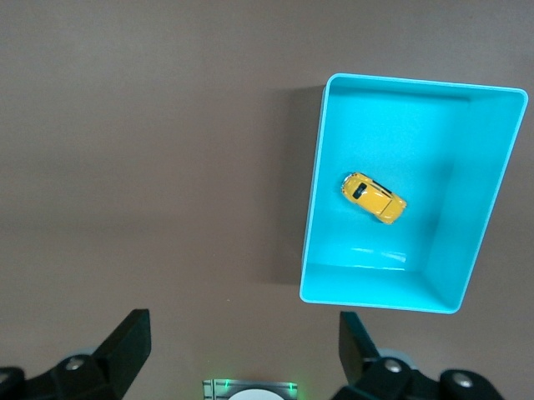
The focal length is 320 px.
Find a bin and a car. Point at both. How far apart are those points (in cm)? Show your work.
Bin: at (367, 284), depth ≈ 51.0 cm
Car: at (374, 197), depth ≈ 48.7 cm
Difference in the image plane ≈ 13.8 cm
Depth difference = 51.0 - 48.7 = 2.3 cm
Distance = sqrt(difference in the image plane^2 + depth difference^2) = sqrt(13.8^2 + 2.3^2) = 14.0 cm
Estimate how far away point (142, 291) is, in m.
0.596
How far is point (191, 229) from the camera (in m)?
0.553
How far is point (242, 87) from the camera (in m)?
0.476
